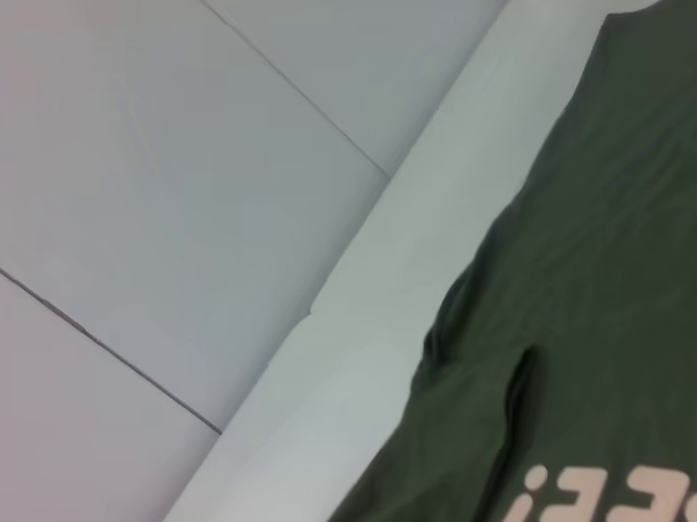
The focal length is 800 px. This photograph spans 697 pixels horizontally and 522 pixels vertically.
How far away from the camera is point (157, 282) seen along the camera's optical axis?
86.8cm

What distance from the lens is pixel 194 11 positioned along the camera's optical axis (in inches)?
36.33

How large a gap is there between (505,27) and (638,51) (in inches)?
17.23

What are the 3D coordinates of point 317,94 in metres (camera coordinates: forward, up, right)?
(0.991, 0.205, -0.038)

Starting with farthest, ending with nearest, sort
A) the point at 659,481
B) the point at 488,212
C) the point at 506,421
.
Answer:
1. the point at 488,212
2. the point at 506,421
3. the point at 659,481

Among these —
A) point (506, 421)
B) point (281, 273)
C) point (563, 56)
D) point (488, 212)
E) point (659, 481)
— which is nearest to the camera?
point (659, 481)

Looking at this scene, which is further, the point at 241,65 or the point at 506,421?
the point at 241,65

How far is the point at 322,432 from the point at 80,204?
1.216ft

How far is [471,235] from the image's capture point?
69.1 centimetres

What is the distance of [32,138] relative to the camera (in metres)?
0.822

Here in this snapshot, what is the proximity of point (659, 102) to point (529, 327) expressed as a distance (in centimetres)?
19.9

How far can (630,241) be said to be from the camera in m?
0.479

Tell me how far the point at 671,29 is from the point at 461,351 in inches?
12.26

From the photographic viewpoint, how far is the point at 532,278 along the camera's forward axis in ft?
1.775

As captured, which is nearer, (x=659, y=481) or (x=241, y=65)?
(x=659, y=481)

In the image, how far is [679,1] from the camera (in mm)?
653

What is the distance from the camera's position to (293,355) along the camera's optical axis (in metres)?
0.852

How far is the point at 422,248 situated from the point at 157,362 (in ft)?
1.029

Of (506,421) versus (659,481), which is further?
(506,421)

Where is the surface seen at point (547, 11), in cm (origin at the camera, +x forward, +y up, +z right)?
(95.6, 29.7, 23.7)

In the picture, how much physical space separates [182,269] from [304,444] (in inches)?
11.51

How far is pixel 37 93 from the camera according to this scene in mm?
829

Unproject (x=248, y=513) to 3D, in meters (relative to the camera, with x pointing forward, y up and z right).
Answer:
(0.669, -0.209, -0.083)
